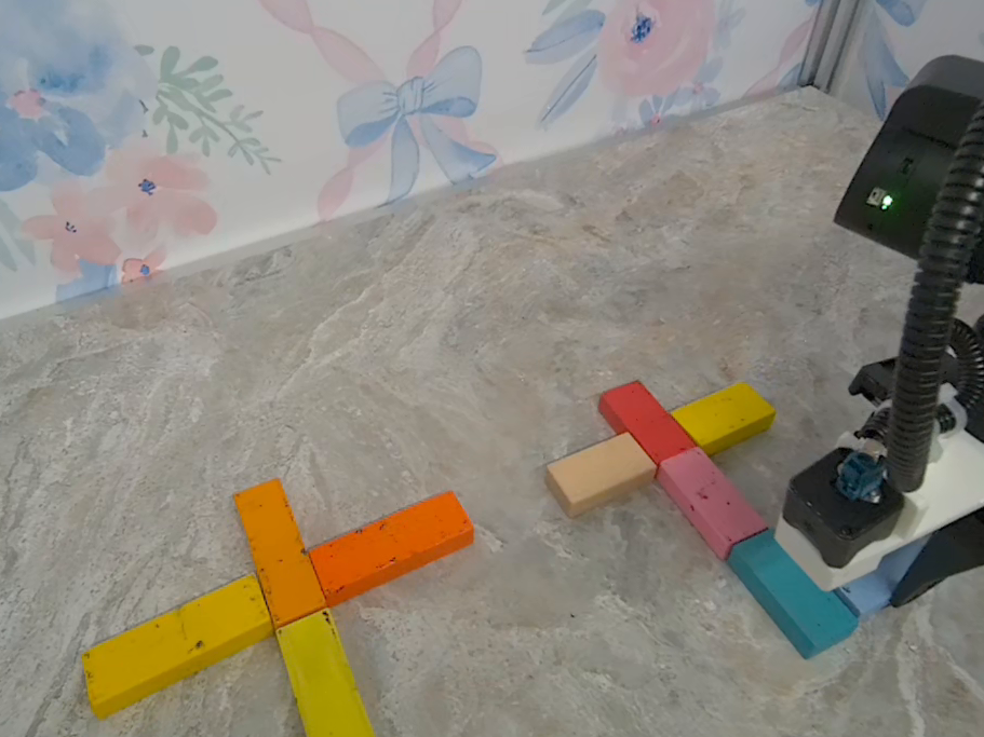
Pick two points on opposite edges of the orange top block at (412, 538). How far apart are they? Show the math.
Actual span ≈ 8.6 cm
Endpoints: (319, 578), (466, 516)
Span in the image = √((466 − 319)² + (578 − 516)²) = 160 px
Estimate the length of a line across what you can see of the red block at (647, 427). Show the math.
Actual span ≈ 5.5 cm
Endpoints: (612, 389), (673, 455)
Span in the image = √((673 − 612)² + (455 − 389)²) = 90 px
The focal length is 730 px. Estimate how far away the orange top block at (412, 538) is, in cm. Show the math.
Depth = focal length × actual span ÷ span in the image = 730 × 8.6 ÷ 160 = 39.2 cm
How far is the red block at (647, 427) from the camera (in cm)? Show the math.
Depth = focal length × actual span ÷ span in the image = 730 × 5.5 ÷ 90 = 44.6 cm
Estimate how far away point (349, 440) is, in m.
0.470
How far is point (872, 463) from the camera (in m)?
0.294
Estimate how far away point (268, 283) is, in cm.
58.5
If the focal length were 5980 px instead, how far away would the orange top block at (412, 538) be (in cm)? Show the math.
Depth = focal length × actual span ÷ span in the image = 5980 × 8.6 ÷ 160 = 321.4 cm
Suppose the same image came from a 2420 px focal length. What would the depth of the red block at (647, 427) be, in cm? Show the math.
Depth = focal length × actual span ÷ span in the image = 2420 × 5.5 ÷ 90 = 147.9 cm
